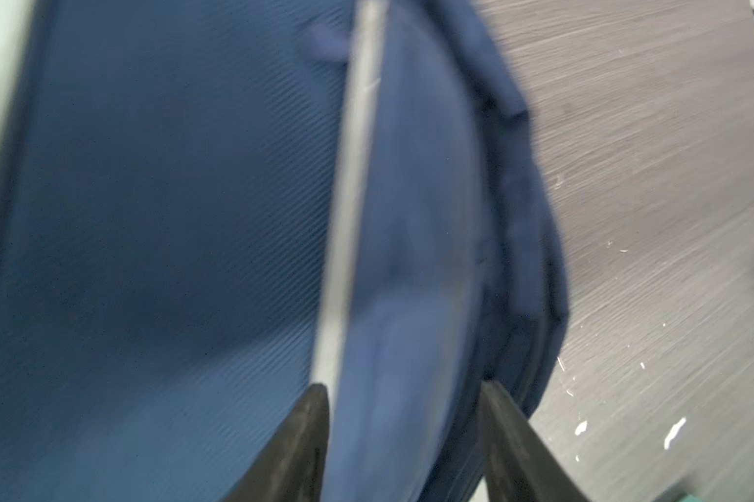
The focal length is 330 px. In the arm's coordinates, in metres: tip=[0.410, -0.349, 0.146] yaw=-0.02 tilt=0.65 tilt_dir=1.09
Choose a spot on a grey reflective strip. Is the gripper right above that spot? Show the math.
Grey reflective strip: pixel (361, 98)
Spot straight below the gripper: (335, 325)
Offset right in the image ≈ -0.006 m (as if seen from straight overhead; perspective puts the point's pixel right of the landing spot)
Offset up in the image ≈ 0.096 m
Image right, in the arm's axes = (cos(yaw), sin(yaw)) = (cos(-0.02), sin(-0.02)) = (1.000, -0.020)
Image up, in the arm's axes = (-sin(yaw), cos(yaw)) = (0.020, 1.000)
Move = offset right * image right + offset up * image up = -0.006 * (1.000, -0.020) + 0.096 * (0.020, 1.000) = (-0.004, 0.096) m
Goal = tip + move = (0.410, -0.349) + (-0.004, 0.096) = (0.406, -0.253) m
Distance to move = sqrt((-0.004)^2 + 0.096^2) = 0.096 m
Lined up (within 0.02 m)? 0.096 >= 0.02, so no
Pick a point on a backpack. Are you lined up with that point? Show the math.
Backpack: pixel (155, 76)
Spot straight below the gripper: (335, 325)
Offset right in the image ≈ -0.072 m
Offset up in the image ≈ 0.094 m
Image right, in the arm's axes = (cos(yaw), sin(yaw)) = (cos(-0.02), sin(-0.02)) = (1.000, -0.020)
Image up, in the arm's axes = (-sin(yaw), cos(yaw)) = (0.020, 1.000)
Move = offset right * image right + offset up * image up = -0.072 * (1.000, -0.020) + 0.094 * (0.020, 1.000) = (-0.070, 0.095) m
Goal = tip + move = (0.410, -0.349) + (-0.070, 0.095) = (0.340, -0.254) m
Distance to move = sqrt((-0.070)^2 + 0.095^2) = 0.118 m
Lined up (within 0.02 m)? 0.118 >= 0.02, so no
